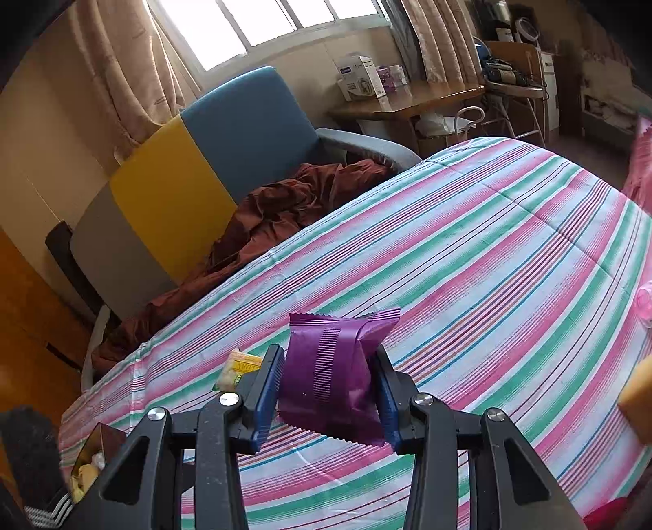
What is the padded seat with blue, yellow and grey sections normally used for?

It is normally used for sitting on.

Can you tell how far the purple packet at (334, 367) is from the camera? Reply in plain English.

Somewhere near 8.9 cm.

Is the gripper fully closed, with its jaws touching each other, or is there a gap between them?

There's a gap between them

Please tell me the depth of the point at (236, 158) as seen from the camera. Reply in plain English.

Maybe 72.3 cm.

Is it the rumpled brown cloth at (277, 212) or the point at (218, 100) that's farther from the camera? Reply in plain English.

It's the point at (218, 100).

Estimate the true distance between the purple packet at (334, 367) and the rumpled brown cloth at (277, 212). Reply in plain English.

Close to 49.6 cm.

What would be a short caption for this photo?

Gripper holding a purple packet over striped fabric

